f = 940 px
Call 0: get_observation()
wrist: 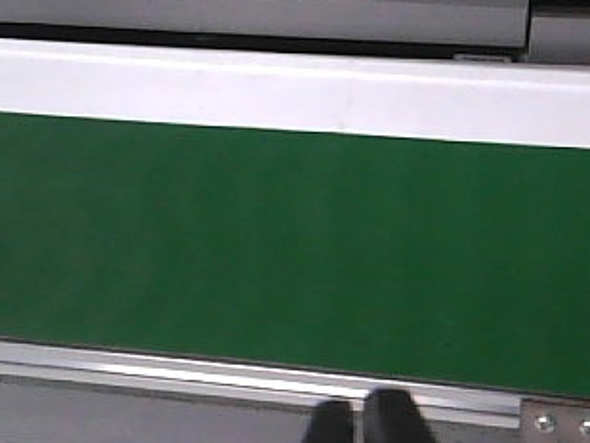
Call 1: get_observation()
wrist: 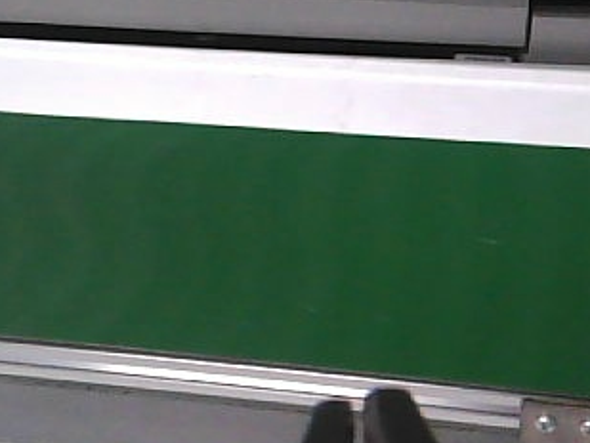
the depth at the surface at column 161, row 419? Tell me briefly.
Roughly 17.1in from the viewpoint.
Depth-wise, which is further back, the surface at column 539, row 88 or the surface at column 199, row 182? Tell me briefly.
The surface at column 539, row 88 is further away.
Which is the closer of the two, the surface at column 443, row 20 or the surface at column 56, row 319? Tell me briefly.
The surface at column 56, row 319 is the nearer one.
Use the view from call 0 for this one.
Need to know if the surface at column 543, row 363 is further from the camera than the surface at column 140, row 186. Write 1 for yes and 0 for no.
0
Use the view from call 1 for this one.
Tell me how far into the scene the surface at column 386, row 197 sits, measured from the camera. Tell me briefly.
Looks like 16.8in.
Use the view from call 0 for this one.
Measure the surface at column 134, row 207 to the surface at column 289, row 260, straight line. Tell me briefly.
3.2in or so.
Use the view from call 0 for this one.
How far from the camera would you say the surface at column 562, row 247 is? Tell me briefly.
Estimated at 15.4in.
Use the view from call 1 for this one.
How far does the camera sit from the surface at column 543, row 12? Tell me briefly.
Roughly 24.1in.
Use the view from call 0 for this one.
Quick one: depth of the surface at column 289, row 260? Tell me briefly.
About 15.8in from the camera.
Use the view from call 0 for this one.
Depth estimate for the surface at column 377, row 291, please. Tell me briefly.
Approximately 15.1in.
